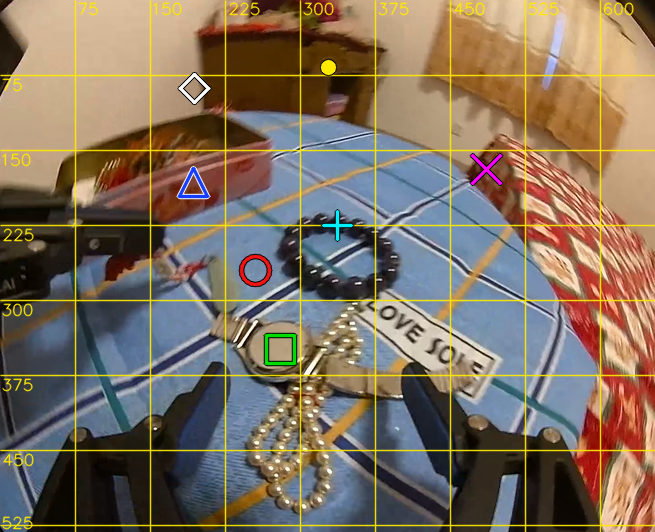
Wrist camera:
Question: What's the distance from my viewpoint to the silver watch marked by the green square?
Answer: 13.0 cm

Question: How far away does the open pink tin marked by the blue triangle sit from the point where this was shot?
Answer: 19.6 cm

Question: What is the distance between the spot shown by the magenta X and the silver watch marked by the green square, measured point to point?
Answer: 116.2 cm

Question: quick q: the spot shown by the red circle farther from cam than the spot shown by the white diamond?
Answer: no

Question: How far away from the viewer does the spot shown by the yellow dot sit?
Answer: 106.6 cm

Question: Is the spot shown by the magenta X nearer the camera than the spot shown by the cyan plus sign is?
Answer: no

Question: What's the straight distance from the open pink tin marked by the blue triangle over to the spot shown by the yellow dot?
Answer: 122.9 cm

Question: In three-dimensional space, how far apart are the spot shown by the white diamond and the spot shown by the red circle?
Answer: 148.4 cm

